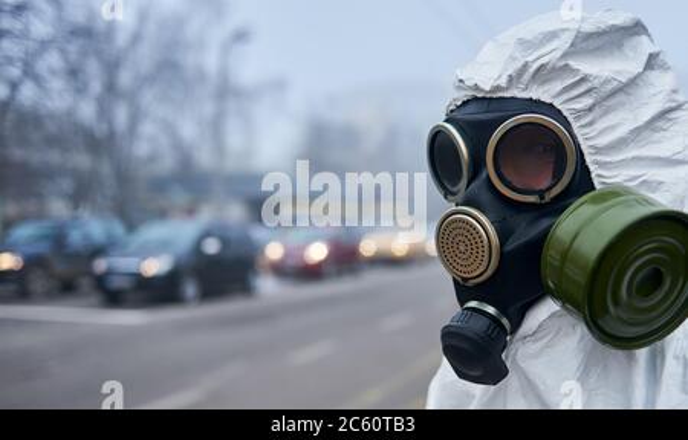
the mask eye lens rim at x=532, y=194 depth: 97 cm
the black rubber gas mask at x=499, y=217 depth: 98 cm
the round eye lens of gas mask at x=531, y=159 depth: 98 cm
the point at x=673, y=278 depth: 93 cm
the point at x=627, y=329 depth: 94 cm
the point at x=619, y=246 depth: 90 cm
